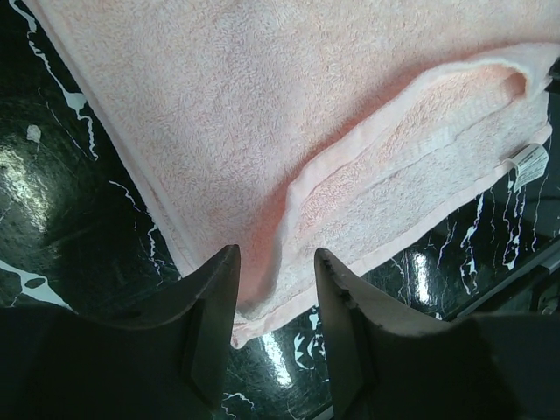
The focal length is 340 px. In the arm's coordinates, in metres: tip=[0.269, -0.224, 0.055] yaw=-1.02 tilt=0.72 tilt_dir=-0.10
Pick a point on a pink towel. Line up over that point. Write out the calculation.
Pink towel: at (283, 129)
Where the gripper would land: (243, 229)
Offset right in the picture ~ 0.021 m
Offset up in the picture ~ 0.052 m
Picture right, in the arm's axes = (cos(yaw), sin(yaw)) = (cos(-1.02), sin(-1.02)) = (0.523, -0.852)
Picture up, in the arm's axes = (-sin(yaw), cos(yaw)) = (0.852, 0.523)
Move = offset right * picture right + offset up * picture up = 0.021 * (0.523, -0.852) + 0.052 * (0.852, 0.523) = (0.055, 0.009) m
New position = tip + move = (0.269, -0.224) + (0.055, 0.009) = (0.324, -0.215) m
Length of the move = sqrt(0.055**2 + 0.009**2) = 0.056 m
Lined up before the move (within 0.02 m)? 0.056 >= 0.02, so no
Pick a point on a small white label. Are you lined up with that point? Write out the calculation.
Small white label: at (531, 161)
Where the gripper would land: (243, 229)
Offset right in the picture ~ 0.238 m
Offset up in the picture ~ 0.024 m
Picture right, in the arm's axes = (cos(yaw), sin(yaw)) = (cos(-1.02), sin(-1.02)) = (0.523, -0.852)
Picture up, in the arm's axes = (-sin(yaw), cos(yaw)) = (0.852, 0.523)
Move = offset right * picture right + offset up * picture up = 0.238 * (0.523, -0.852) + 0.024 * (0.852, 0.523) = (0.145, -0.190) m
New position = tip + move = (0.269, -0.224) + (0.145, -0.190) = (0.414, -0.414) m
Length of the move = sqrt(0.145**2 + (-0.190)**2) = 0.239 m
Lined up (within 0.02 m)? 0.239 >= 0.02, so no
